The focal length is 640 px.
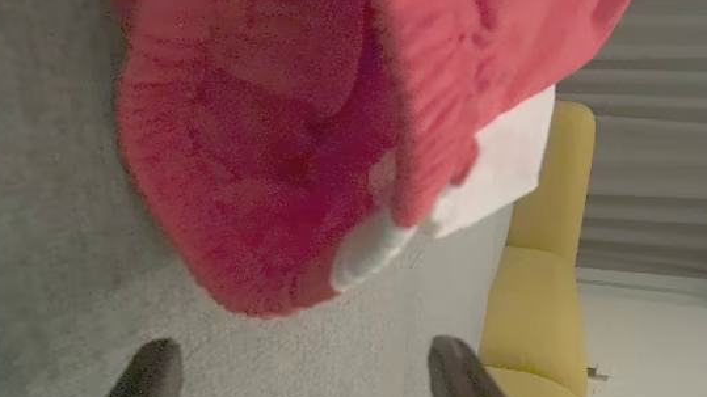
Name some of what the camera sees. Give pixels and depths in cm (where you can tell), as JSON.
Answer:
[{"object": "garment", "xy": [365, 30]}, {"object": "yellow seat", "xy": [535, 385], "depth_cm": 167.7}]

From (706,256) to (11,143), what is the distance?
404.3cm

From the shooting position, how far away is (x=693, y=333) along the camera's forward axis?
2871 millimetres

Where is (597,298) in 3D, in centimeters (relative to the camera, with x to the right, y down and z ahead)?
(121.6, 50.4, 327.2)

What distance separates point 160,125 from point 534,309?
7.158 ft

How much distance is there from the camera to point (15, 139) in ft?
0.322

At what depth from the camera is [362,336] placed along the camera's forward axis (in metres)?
0.296

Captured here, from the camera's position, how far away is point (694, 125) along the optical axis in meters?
3.504

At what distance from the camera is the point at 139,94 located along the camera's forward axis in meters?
0.112

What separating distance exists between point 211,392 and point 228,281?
60mm

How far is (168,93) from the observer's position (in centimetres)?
11.4

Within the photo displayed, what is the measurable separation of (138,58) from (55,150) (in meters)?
0.021

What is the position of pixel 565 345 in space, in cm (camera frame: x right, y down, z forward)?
(63.9, 44.4, 194.1)

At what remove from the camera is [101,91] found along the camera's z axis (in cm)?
11.6

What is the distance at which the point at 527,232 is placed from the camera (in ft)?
9.355
